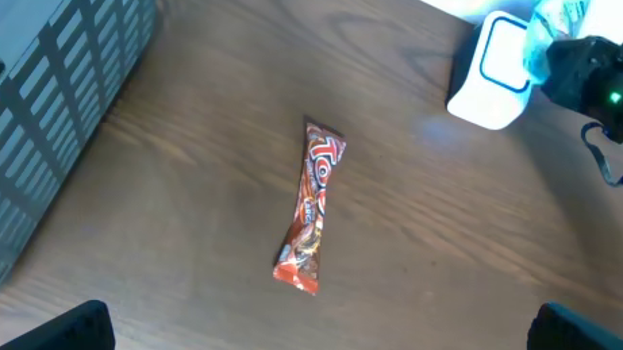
point (293, 200) distance from viewpoint:
49 cm
point (169, 264)-point (381, 112) closer to camera:
Point (169, 264)
point (249, 265) range from camera:
46 cm
